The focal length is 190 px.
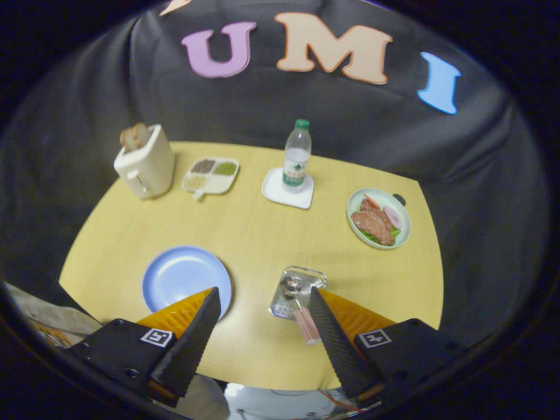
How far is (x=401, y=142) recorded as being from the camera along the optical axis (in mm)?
515

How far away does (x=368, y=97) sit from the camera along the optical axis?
1.430 feet

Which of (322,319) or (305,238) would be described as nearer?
(322,319)

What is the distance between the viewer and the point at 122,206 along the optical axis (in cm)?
46.5

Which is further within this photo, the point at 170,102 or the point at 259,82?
the point at 170,102

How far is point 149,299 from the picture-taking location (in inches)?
11.67

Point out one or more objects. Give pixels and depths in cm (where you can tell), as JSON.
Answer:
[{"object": "blue plate", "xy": [180, 280], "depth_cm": 34.6}, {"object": "ribbed pink handle", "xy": [307, 324]}, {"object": "water bottle", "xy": [297, 154]}, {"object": "divided dish", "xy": [211, 174], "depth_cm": 53.6}, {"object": "yellow table", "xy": [245, 233], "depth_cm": 43.9}, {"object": "pale toaster", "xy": [146, 166], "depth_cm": 39.5}]

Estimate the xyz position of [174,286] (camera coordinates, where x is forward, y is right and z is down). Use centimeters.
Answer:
(33.5, -22.6, 18.6)

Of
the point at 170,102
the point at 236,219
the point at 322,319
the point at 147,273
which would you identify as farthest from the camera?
the point at 170,102

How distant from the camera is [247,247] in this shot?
0.418 m

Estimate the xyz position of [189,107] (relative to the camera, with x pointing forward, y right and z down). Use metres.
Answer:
(0.589, -0.350, -0.470)

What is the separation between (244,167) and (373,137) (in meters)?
0.442

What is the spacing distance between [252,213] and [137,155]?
0.362m

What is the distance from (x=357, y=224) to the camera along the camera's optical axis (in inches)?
17.11

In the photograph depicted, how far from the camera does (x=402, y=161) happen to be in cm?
56.9

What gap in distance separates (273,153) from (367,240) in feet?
1.441

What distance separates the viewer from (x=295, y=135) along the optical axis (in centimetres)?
38.2

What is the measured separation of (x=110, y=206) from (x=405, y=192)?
39.61 inches
